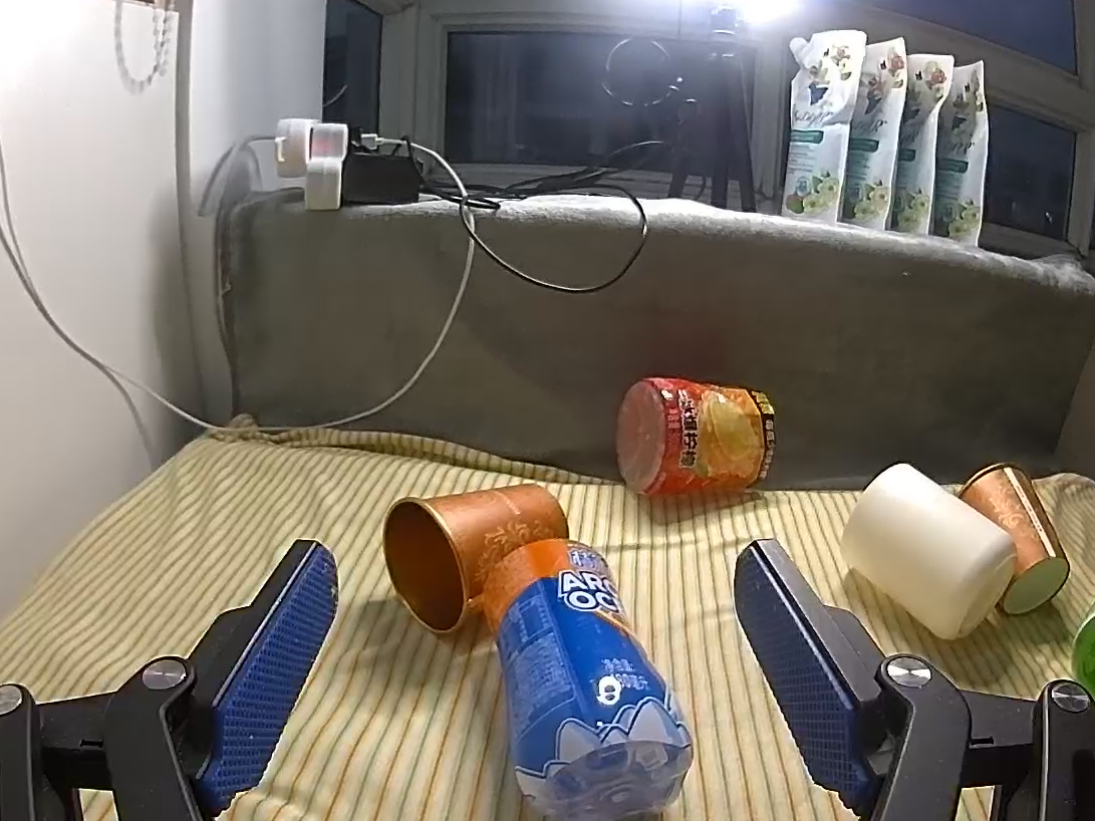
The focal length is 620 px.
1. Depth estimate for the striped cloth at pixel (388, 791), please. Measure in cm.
20.5 centimetres.
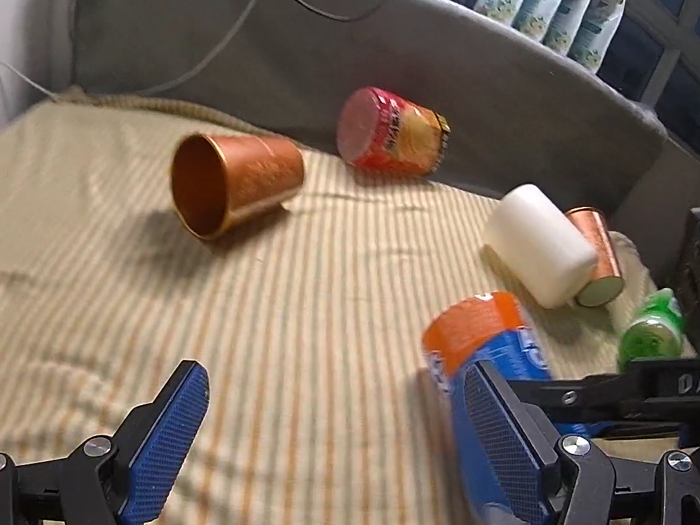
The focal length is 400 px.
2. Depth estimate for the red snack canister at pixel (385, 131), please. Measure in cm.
36.2 centimetres.
